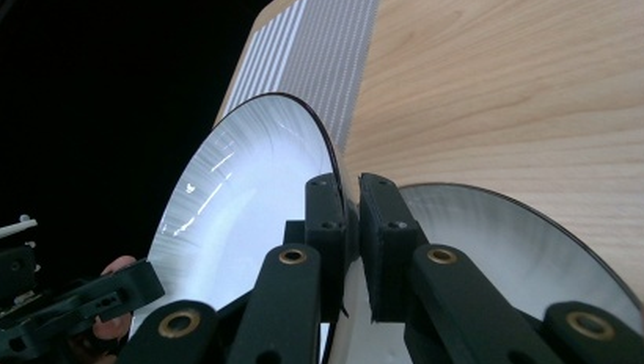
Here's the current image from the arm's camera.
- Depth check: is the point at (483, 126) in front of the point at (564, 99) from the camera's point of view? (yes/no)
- No.
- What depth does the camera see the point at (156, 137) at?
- 99 centimeters.
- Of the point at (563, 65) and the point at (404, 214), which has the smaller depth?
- The point at (404, 214).
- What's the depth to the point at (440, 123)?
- 23 centimeters.
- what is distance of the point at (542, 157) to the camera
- 18 centimeters.
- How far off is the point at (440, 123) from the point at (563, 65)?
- 7 centimeters.
